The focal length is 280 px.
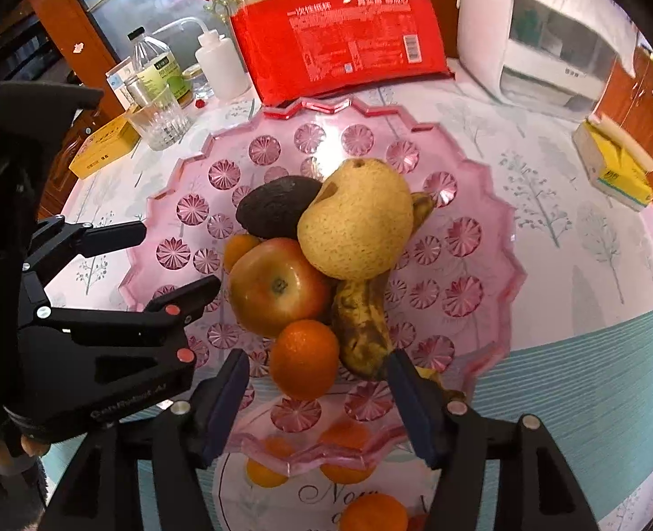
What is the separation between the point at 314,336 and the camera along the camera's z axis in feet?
0.448

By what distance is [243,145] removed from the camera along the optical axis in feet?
0.746

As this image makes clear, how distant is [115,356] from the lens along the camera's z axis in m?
0.074

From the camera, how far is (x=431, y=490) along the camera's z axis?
13.7 centimetres

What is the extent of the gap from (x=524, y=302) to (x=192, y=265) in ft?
0.916

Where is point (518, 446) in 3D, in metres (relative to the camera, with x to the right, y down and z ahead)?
(0.060, 0.054, 0.054)

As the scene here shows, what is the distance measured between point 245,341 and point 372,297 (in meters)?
0.094

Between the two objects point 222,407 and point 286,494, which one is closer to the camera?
point 222,407

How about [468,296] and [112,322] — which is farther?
[468,296]

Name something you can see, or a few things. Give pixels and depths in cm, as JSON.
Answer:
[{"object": "banana", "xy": [361, 319], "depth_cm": 15.5}, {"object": "white plate", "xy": [268, 511], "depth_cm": 14.3}, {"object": "pear", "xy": [355, 218], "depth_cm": 13.3}, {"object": "big orange", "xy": [304, 359], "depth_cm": 13.2}]

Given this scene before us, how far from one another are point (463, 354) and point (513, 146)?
286mm

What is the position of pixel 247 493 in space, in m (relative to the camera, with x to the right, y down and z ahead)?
(-0.061, 0.177, 0.151)

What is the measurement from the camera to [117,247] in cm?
14.7

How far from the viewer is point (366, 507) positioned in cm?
12.0

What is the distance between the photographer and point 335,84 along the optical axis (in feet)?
0.972

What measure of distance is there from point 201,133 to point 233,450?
39.9cm

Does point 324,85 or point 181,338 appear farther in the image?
point 324,85

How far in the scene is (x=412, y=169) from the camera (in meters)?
0.204
